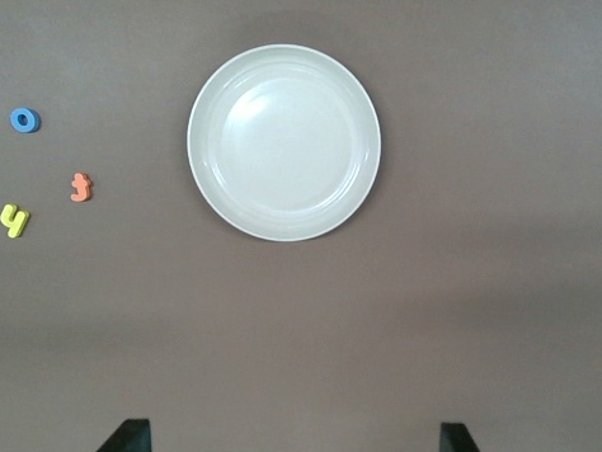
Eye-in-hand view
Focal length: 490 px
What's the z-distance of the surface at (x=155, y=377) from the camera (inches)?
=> 23.5
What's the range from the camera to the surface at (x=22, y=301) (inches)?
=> 23.1
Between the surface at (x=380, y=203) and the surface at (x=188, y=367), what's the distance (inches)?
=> 11.8
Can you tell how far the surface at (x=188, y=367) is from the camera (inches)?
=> 23.3
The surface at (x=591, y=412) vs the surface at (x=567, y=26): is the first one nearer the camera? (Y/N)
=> N
